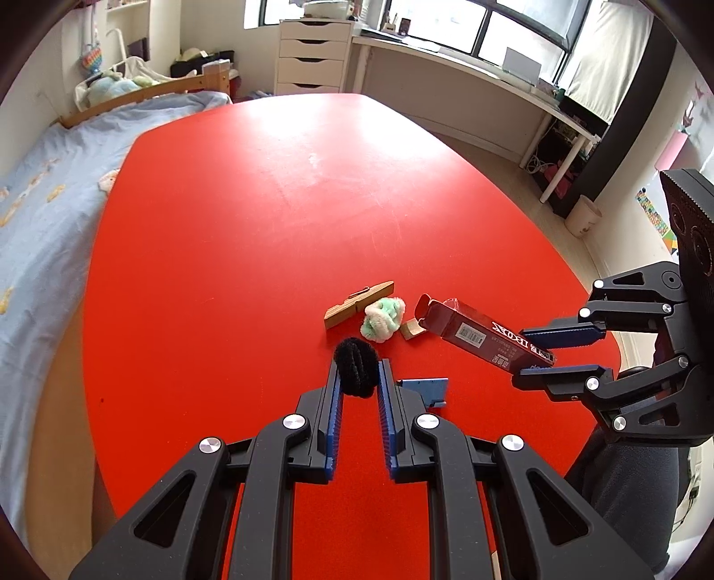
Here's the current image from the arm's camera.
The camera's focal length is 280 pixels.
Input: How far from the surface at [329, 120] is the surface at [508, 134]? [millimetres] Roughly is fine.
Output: 1850
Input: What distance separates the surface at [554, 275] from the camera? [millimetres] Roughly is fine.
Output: 271
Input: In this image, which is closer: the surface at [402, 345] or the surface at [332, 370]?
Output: surface at [332, 370]
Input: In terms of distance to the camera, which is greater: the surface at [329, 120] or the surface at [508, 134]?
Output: surface at [508, 134]
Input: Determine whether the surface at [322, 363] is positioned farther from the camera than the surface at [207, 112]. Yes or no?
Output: No.
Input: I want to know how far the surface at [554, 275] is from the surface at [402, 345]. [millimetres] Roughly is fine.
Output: 227
